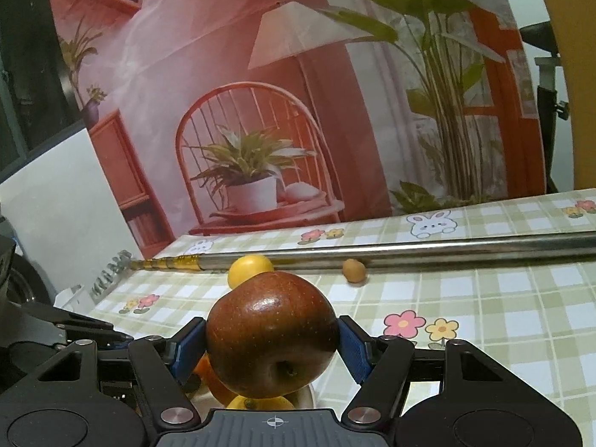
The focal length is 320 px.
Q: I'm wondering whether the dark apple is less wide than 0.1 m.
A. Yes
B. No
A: A.
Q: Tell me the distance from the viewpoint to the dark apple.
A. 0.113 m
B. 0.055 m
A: A.
